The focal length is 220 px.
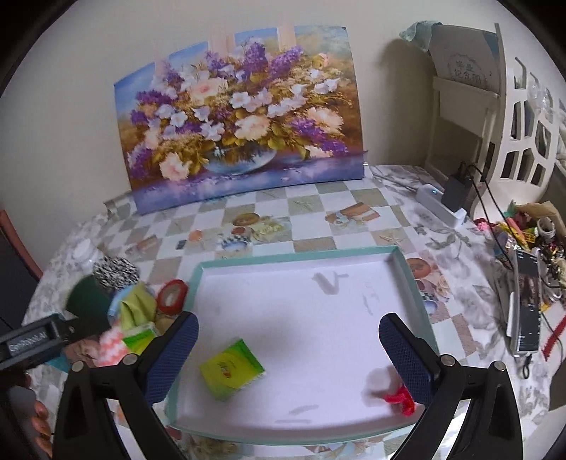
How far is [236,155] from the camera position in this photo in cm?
43.5

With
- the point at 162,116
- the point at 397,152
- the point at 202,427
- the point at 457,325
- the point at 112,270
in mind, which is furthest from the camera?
the point at 397,152

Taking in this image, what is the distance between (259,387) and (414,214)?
391 mm

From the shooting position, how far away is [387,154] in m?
0.518

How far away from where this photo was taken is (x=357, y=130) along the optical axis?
1.352 feet

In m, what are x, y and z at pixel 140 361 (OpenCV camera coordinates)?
(-0.055, 0.042, 0.060)

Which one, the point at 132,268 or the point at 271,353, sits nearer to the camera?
the point at 271,353

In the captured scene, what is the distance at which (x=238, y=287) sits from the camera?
297 mm

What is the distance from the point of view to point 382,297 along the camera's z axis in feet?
0.850

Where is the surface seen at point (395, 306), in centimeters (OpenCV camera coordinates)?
(13.9, 7.3, 24.7)

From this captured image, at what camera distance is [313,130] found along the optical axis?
41.3 centimetres

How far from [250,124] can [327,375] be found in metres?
0.463

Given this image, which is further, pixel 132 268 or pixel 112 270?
pixel 132 268

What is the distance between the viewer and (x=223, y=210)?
44.1 cm

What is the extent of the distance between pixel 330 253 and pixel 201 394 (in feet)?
0.803

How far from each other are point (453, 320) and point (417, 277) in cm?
8.6

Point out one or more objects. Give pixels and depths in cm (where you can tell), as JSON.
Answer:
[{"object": "tray", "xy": [300, 283], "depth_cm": 29.1}, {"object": "phone", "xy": [527, 300]}, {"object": "small red-and-white soft toy", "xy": [396, 396], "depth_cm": 15.8}, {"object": "flower painting", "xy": [240, 120], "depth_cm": 39.8}]

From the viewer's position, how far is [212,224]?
41.2cm
